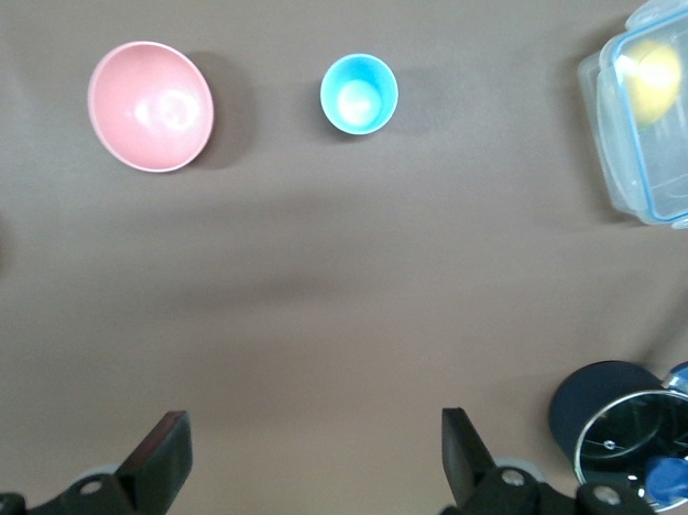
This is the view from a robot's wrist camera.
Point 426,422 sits 23.6 inches from the camera.
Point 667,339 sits 21.9 inches from the camera.
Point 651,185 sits 18.3 inches from the camera.
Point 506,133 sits 19.9 inches from the camera.
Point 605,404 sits 19.3 inches from the camera.
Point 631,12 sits 18.5 inches from the camera.
